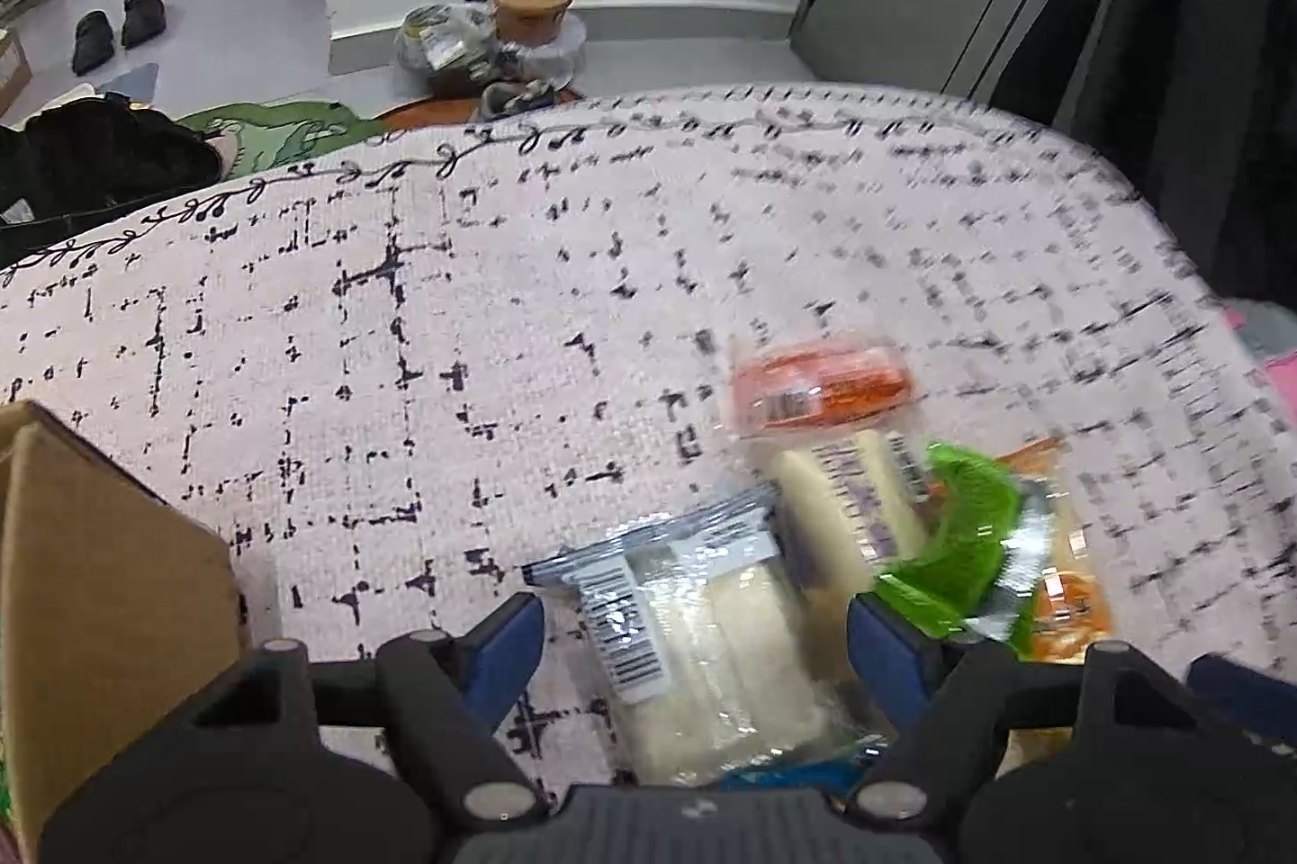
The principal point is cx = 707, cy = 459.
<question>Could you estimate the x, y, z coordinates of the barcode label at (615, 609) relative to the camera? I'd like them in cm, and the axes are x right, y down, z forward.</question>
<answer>(-1.9, 3.7, 15.0)</answer>
